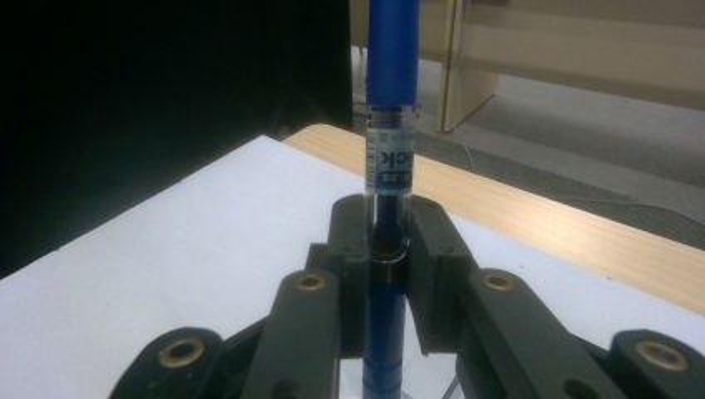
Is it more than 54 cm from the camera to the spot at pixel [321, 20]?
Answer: Yes
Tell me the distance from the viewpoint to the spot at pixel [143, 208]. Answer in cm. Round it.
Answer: Around 37 cm
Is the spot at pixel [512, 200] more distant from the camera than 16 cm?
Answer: Yes
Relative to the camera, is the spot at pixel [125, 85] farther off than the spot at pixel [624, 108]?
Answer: No
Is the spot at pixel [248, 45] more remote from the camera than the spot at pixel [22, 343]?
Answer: Yes
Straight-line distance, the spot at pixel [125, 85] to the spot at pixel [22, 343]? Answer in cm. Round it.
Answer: Around 55 cm
